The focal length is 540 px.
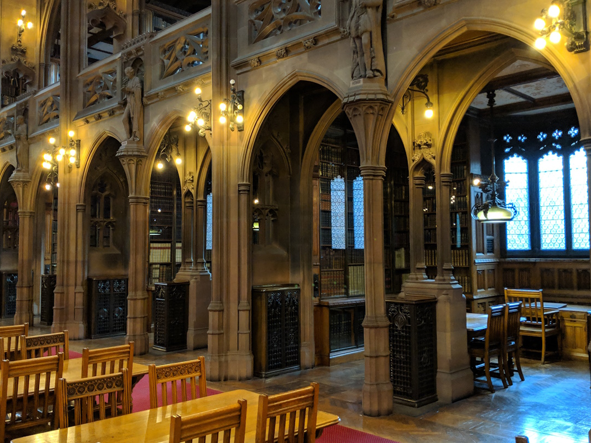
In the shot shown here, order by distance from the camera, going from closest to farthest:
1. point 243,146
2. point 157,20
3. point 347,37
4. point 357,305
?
point 347,37
point 243,146
point 357,305
point 157,20

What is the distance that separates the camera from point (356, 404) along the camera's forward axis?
5880 millimetres

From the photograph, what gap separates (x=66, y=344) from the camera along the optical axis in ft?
16.9

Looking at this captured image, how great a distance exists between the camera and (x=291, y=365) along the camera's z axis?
772 cm

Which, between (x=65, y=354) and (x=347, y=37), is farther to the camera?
(x=347, y=37)

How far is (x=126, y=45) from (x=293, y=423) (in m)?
8.52

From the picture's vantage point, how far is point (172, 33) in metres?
8.37

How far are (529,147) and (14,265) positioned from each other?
507 inches

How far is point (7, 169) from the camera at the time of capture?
1348 cm

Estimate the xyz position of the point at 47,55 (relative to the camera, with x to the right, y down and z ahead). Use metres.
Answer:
(-6.27, -4.21, 13.73)

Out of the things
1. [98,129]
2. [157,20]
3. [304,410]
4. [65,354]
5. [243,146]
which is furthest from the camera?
[157,20]

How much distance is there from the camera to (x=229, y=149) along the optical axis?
737 centimetres

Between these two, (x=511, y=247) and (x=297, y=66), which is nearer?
(x=297, y=66)

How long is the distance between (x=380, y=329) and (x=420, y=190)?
2.15 m

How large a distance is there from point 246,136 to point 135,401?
3531 millimetres

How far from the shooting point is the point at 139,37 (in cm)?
918

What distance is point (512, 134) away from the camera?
10.7 meters

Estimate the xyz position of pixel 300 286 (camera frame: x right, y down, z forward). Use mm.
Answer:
(77, 951, 7949)

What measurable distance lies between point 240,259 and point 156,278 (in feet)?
18.2

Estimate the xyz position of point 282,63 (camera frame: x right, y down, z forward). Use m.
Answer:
(-0.16, -1.97, 6.76)

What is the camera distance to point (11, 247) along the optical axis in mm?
14641

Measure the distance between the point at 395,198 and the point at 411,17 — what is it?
19.4 ft

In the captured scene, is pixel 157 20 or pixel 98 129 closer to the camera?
pixel 98 129
